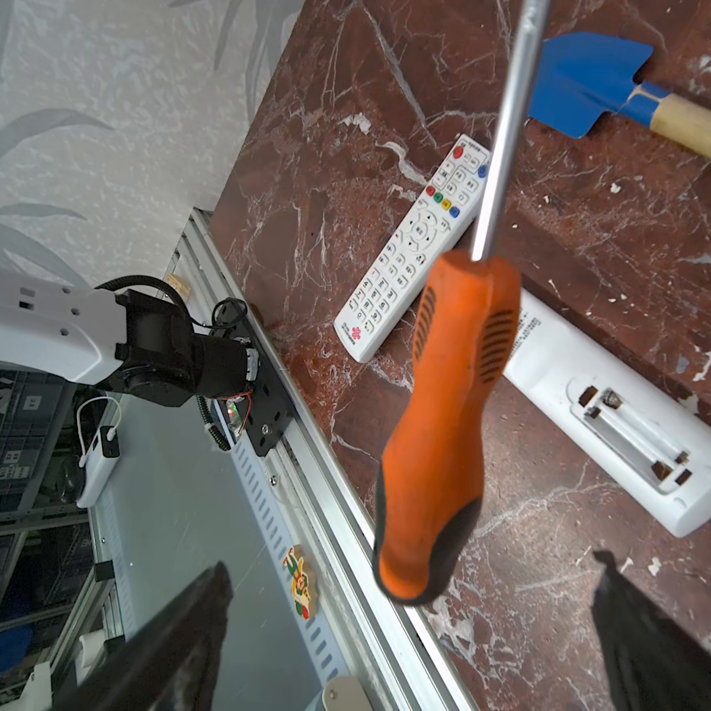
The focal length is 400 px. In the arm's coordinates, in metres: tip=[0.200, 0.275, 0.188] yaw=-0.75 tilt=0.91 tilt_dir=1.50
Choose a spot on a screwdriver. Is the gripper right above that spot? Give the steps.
Screwdriver: pixel (429, 480)
Spot straight below the gripper: (421, 579)
Gap right in the picture ≈ 0.008 m
Gap up in the picture ≈ 0.024 m
Picture right, in the arm's axes = (cos(yaw), sin(yaw)) = (cos(-0.75), sin(-0.75)) = (0.732, -0.682)
Picture up, in the arm's axes = (-sin(yaw), cos(yaw)) = (0.682, 0.732)
Move = gap right * picture right + gap up * picture up = 0.008 * (0.732, -0.682) + 0.024 * (0.682, 0.732) = (0.022, 0.012) m
Target = tip + move = (0.200, 0.275) + (0.022, 0.012) = (0.222, 0.287) m
Length of the move = sqrt(0.022^2 + 0.012^2) = 0.025 m
Lined up (within 0.02 m)? 0.025 >= 0.02, so no
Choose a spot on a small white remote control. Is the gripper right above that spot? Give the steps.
Small white remote control: pixel (445, 208)
Spot straight below the gripper: (421, 579)
Gap right in the picture ≈ -0.084 m (measured in the arm's xy plane; from this camera angle, the point appears right of the landing spot)
Gap up in the picture ≈ 0.194 m
Picture right, in the arm's axes = (cos(yaw), sin(yaw)) = (cos(-0.75), sin(-0.75)) = (0.732, -0.682)
Picture up, in the arm's axes = (-sin(yaw), cos(yaw)) = (0.682, 0.732)
Move = gap right * picture right + gap up * picture up = -0.084 * (0.732, -0.682) + 0.194 * (0.682, 0.732) = (0.071, 0.199) m
Target = tip + move = (0.200, 0.275) + (0.071, 0.199) = (0.271, 0.474) m
Length of the move = sqrt(0.071^2 + 0.199^2) = 0.211 m
Lined up (within 0.02 m)? 0.211 >= 0.02, so no
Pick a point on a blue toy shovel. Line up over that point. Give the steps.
Blue toy shovel: pixel (588, 65)
Spot straight below the gripper: (421, 579)
Gap right in the picture ≈ 0.022 m
Gap up in the picture ≈ 0.254 m
Picture right, in the arm's axes = (cos(yaw), sin(yaw)) = (cos(-0.75), sin(-0.75)) = (0.732, -0.682)
Picture up, in the arm's axes = (-sin(yaw), cos(yaw)) = (0.682, 0.732)
Move = gap right * picture right + gap up * picture up = 0.022 * (0.732, -0.682) + 0.254 * (0.682, 0.732) = (0.189, 0.171) m
Target = tip + move = (0.200, 0.275) + (0.189, 0.171) = (0.389, 0.446) m
Length of the move = sqrt(0.189^2 + 0.171^2) = 0.255 m
Already lined up (within 0.02 m)? 0.255 >= 0.02, so no
